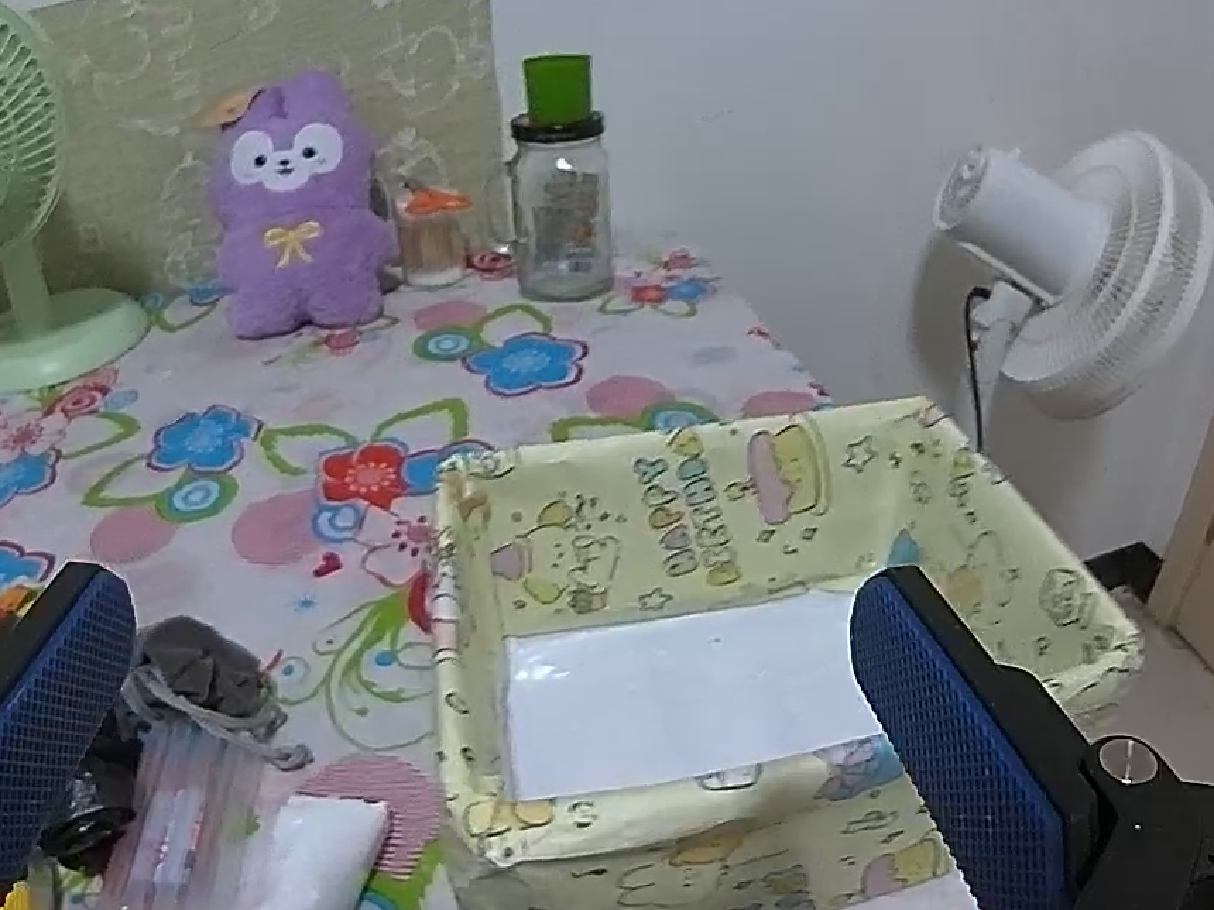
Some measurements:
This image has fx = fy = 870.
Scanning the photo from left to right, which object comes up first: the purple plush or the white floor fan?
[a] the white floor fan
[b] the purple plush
[b]
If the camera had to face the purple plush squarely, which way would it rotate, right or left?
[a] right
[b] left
[b]
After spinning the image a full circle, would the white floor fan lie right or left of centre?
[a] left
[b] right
[b]
